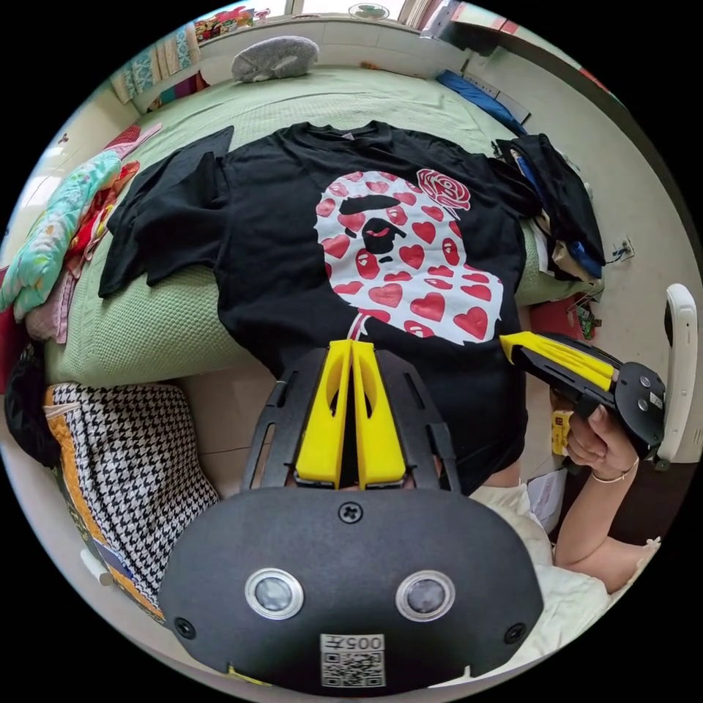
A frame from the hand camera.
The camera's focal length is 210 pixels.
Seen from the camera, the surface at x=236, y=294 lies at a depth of 9.5 inches.
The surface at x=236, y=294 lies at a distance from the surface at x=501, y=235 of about 18.2 inches.
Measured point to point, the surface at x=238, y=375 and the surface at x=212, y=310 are 20.9 inches apart.
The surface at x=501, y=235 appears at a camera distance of 11.5 inches.
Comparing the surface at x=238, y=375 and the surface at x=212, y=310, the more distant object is the surface at x=238, y=375.
